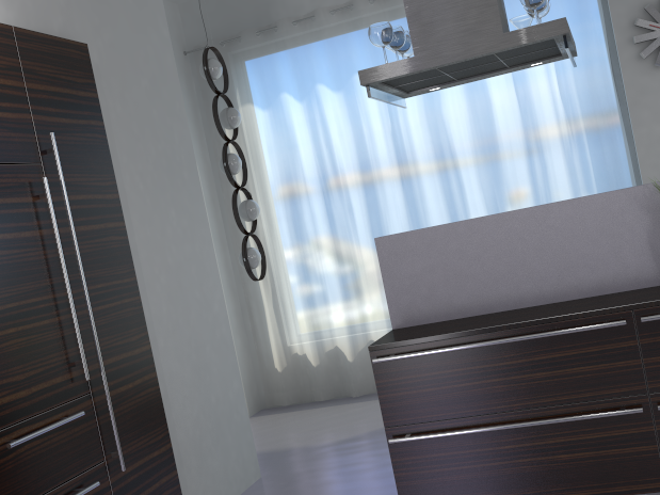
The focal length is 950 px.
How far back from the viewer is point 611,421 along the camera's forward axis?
3.81 metres

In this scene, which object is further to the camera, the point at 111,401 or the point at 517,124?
the point at 517,124

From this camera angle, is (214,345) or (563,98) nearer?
(214,345)

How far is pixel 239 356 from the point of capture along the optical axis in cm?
782

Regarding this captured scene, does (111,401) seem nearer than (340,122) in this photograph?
Yes

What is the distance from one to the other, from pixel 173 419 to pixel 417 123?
3.51 meters

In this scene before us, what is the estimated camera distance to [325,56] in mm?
7548

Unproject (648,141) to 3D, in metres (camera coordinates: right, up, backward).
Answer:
(2.28, 0.76, -6.85)

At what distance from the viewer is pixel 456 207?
737 cm

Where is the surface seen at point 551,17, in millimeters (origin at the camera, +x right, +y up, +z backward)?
(1635, 1693, -7059)

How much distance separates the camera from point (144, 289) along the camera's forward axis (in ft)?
15.7

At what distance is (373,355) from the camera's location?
4082mm

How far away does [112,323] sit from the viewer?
4.31 m

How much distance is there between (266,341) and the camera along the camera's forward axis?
311 inches

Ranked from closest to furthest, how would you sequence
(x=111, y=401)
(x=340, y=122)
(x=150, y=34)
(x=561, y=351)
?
(x=561, y=351) < (x=111, y=401) < (x=150, y=34) < (x=340, y=122)

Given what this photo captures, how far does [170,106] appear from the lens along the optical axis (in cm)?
547

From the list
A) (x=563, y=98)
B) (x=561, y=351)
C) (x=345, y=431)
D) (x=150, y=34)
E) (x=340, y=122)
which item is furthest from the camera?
(x=340, y=122)

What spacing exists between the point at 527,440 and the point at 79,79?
2.61 m

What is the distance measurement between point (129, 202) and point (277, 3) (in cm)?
347

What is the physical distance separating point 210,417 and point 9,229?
1.89m

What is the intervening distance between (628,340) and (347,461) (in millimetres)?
2361

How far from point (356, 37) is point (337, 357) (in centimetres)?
258

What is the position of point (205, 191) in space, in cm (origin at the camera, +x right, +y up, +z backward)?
(-103, 46, -780)
